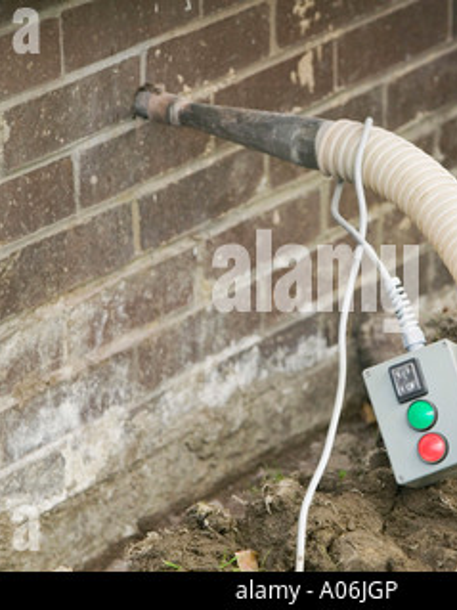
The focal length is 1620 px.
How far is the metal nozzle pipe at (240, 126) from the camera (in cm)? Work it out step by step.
Opposite edges: (131, 108), (315, 144)
Actual span ≈ 37.6 cm
Span in the image = √((315 − 131)² + (144 − 108)²) = 187 px
Depth = focal length × actual span ÷ span in the image = 1620 × 37.6 ÷ 187 = 325.7 cm
